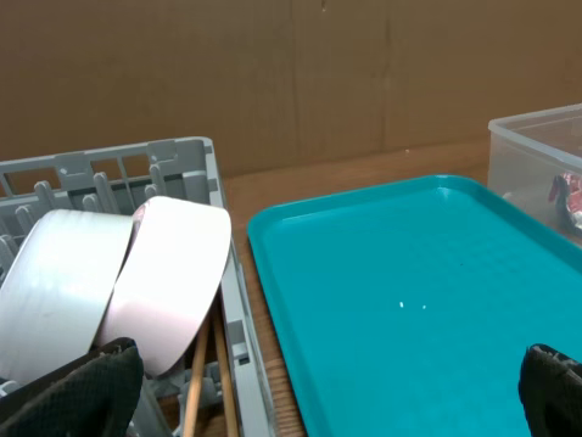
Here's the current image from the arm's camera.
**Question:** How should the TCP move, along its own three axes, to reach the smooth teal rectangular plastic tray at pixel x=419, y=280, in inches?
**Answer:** Right 3.2 inches, down 5.6 inches, forward 9.3 inches.

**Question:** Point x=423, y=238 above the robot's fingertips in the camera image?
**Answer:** Yep.

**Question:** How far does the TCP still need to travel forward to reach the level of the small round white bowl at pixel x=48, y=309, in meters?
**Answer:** 0.093 meters.

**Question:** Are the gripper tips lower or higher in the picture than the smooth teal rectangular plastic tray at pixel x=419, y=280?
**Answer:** Lower.

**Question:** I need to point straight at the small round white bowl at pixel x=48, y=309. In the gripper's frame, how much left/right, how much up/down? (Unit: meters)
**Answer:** Left 0.149 meters, down 0.061 meters.

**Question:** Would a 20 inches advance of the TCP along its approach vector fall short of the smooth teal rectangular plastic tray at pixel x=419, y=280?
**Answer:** Nope.

